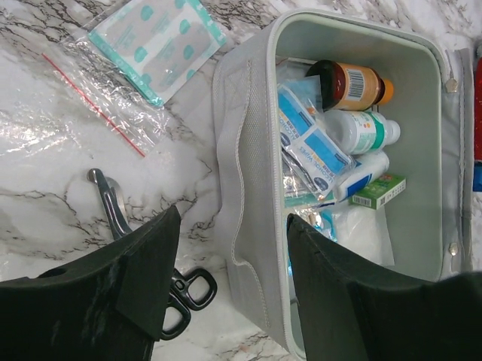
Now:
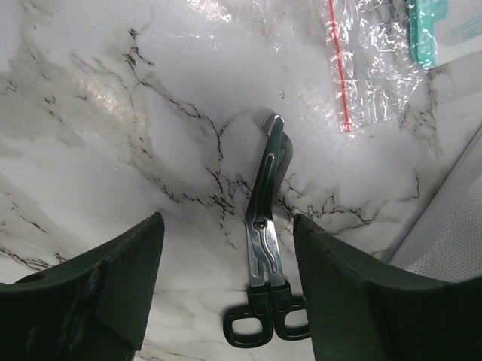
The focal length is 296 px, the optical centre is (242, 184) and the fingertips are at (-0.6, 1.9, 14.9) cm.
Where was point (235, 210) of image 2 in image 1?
[105, 241]
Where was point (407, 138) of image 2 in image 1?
[181, 144]
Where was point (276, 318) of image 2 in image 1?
[182, 298]
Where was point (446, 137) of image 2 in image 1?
[200, 132]
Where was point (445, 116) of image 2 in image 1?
[192, 123]
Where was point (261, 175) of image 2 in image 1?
[108, 209]
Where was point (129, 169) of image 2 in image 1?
[10, 257]
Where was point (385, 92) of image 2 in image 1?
[149, 127]
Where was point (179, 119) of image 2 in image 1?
[30, 204]
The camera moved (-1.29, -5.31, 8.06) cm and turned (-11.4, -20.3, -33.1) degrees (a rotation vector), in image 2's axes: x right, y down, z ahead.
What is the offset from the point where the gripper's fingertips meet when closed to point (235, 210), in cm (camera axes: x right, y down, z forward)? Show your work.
Same point in image 1: (105, 241)
Lens distortion: small
Without the rotation = (105, 241) rotated by (11.4, 20.3, 33.1) degrees = (222, 133)
Shift in y = 133 - 210 = -77 px
Pixels from centre = 133 - 184 = -51 px
Depth = (focal length * move down - pixels from centre * move ahead) / shift = (296 * (-5.31) - (-51) * 8.06) / (-77) = (-1571.76 - (-411.06)) / (-77) = -1160.7 / (-77) = 15.1 cm
Right of the camera = (x - centre x) * depth / focal length = (235 - 242) * 15.1 / 296 = -0.4 cm
Down from the camera = (y - centre y) * depth / focal length = (210 - 184) * 15.1 / 296 = 1.3 cm
From the fingertips = (right, down, depth) - fingertips = (-0.4, 1.3, 15.1) - (-0.6, 1.9, 14.9) = (0.2, -0.6, 0.2) cm
Between the fingers? maybe
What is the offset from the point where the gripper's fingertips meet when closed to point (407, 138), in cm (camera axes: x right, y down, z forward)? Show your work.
Same point in image 1: (181, 144)
Lens distortion: small
Without the rotation = (181, 144) rotated by (11.4, 20.3, 33.1) degrees = (333, 86)
Shift in x = 333 - 407 = -74 px
Pixels from centre = 333 - 242 = 91 px
Depth = (focal length * move right - pixels from centre * move ahead) / shift = (296 * (-1.29) - 91 * 8.06) / (-74) = (-381.84 - 733.46) / (-74) = -1115.3 / (-74) = 15.1 cm
Right of the camera = (x - centre x) * depth / focal length = (407 - 242) * 15.1 / 296 = 8.4 cm
Down from the camera = (y - centre y) * depth / focal length = (138 - 184) * 15.1 / 296 = -2.3 cm
From the fingertips = (right, down, depth) - fingertips = (8.4, -2.3, 15.1) - (-0.6, 1.9, 14.9) = (9.0, -4.2, 0.2) cm
Between the fingers? no
